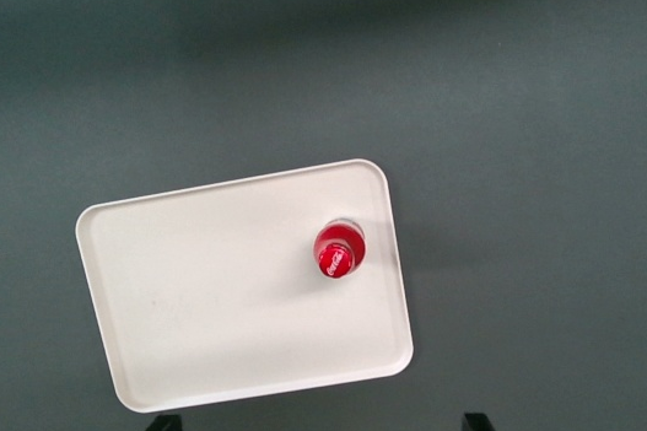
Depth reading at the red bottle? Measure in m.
0.405 m
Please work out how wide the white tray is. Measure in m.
0.267 m
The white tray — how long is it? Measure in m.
0.382 m
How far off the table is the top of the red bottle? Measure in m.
0.178 m
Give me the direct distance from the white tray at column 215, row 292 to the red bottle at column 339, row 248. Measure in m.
0.245 m
